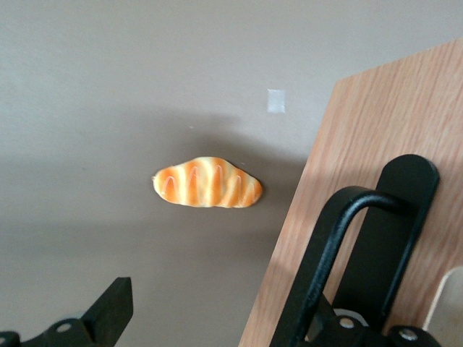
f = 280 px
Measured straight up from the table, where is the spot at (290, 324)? The spot at (290, 324) is 26.6cm above the table.
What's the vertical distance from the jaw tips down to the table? The tool tip's height over the table is 20.8cm.
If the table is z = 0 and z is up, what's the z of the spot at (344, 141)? Measured up from the table, the spot at (344, 141) is at 19.3cm.
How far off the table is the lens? The lens's height over the table is 36.2cm.
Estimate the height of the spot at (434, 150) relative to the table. The spot at (434, 150) is 25.6cm above the table.
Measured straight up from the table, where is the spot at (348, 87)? Relative to the table, the height of the spot at (348, 87) is 17.3cm.
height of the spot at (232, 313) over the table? The spot at (232, 313) is 0.0cm above the table.
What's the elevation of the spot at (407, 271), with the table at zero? Relative to the table, the height of the spot at (407, 271) is 26.8cm.
